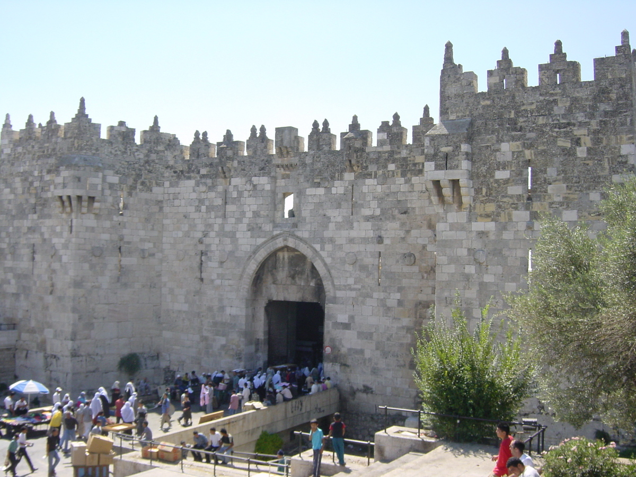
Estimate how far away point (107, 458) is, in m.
13.328
